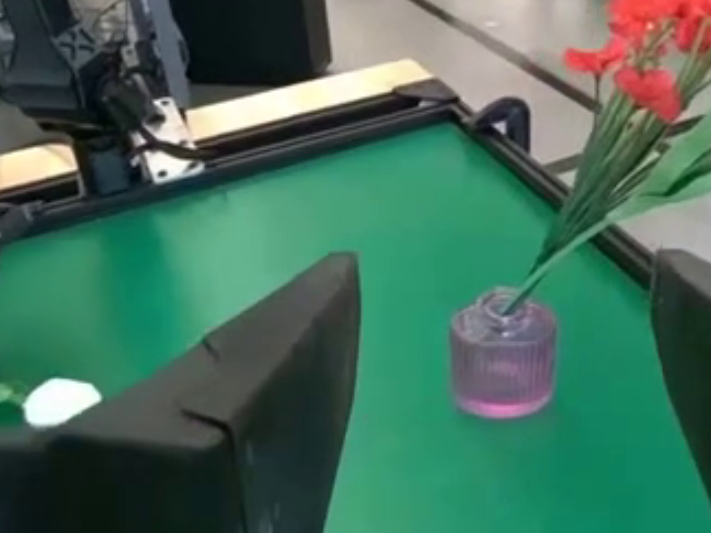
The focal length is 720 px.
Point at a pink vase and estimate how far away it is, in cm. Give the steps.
Pixel: (502, 357)
Edge pixels: (450, 353), (555, 353)
Apparent size = 555 - 450 = 105 px
Real size ≈ 6.8 cm
Distance = focal length · real size / apparent size = 720 · 6.8 / 105 = 46.6 cm
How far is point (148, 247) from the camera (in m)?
0.66
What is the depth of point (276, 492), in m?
0.07
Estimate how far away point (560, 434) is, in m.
0.46
